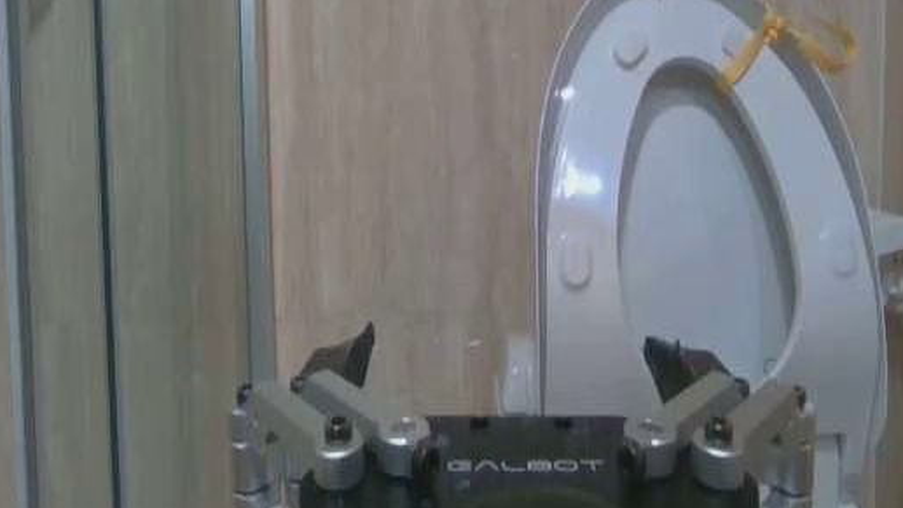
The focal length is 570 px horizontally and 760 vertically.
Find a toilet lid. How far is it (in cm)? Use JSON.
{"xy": [703, 210], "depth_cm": 69.0}
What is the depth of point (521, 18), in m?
0.951
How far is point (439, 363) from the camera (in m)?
0.967
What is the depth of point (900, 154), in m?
0.965
